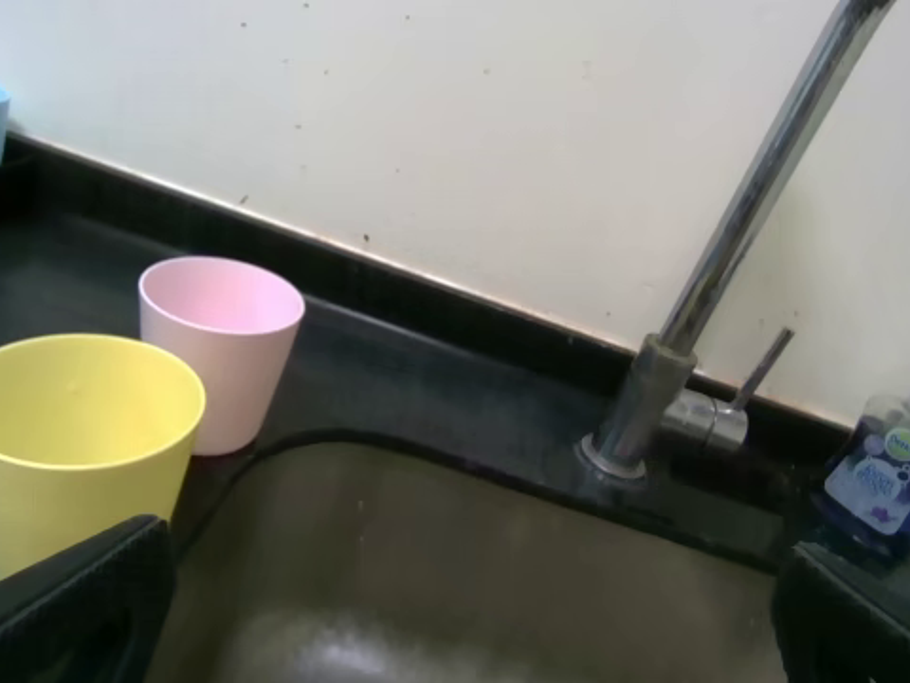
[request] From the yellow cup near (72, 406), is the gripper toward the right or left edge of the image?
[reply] Right.
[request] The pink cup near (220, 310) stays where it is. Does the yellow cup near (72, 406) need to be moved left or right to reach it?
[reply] Right.
